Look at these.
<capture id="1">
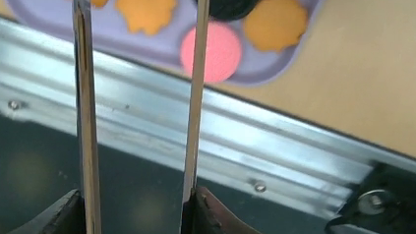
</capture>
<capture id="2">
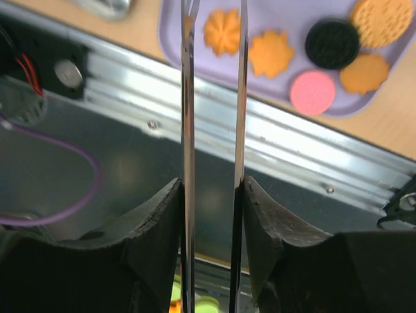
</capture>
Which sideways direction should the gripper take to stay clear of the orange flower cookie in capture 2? left
